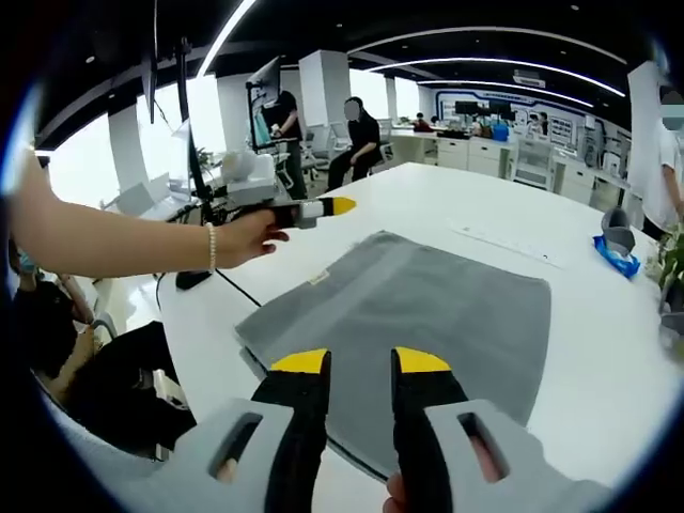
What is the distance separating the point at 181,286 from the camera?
0.38 m

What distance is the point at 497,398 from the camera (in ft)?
0.54

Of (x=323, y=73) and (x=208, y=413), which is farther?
(x=323, y=73)

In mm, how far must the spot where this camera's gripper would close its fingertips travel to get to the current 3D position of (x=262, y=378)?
183

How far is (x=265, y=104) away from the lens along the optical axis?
1438mm

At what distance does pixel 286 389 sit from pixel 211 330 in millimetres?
304

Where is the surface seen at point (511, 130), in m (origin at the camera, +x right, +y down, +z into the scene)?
(2.143, -1.609, 2.191)

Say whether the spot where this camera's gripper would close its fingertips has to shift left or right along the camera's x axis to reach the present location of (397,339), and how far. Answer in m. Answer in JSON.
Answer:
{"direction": "right", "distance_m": 0.042}

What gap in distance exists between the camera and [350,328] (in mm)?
282

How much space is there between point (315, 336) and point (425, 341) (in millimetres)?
139

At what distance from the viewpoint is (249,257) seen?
28.6cm

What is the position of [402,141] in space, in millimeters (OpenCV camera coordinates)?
(754, -1656, 3136)

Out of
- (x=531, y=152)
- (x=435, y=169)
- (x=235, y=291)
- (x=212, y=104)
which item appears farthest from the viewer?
(x=212, y=104)

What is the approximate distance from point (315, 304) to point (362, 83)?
6211 mm

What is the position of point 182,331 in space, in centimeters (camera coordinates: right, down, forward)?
(-28.9, 13.9, 28.2)

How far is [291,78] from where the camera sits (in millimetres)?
3888

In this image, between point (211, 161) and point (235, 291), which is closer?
point (235, 291)

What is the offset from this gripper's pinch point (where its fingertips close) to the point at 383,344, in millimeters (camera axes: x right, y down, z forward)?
(25, 59, 126)

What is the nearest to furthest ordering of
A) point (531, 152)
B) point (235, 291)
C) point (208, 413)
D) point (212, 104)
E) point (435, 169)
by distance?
point (208, 413) → point (235, 291) → point (435, 169) → point (531, 152) → point (212, 104)

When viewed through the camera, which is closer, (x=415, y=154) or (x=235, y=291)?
(x=235, y=291)

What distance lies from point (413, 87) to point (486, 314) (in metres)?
7.70

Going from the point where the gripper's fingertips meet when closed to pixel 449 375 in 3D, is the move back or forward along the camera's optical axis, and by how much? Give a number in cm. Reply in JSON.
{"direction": "back", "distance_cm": 5.0}

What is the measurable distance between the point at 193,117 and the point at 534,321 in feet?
17.24

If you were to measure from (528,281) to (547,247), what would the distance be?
169 millimetres

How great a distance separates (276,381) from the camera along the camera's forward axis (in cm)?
7.5

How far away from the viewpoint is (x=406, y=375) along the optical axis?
0.08m

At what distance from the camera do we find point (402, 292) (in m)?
0.33
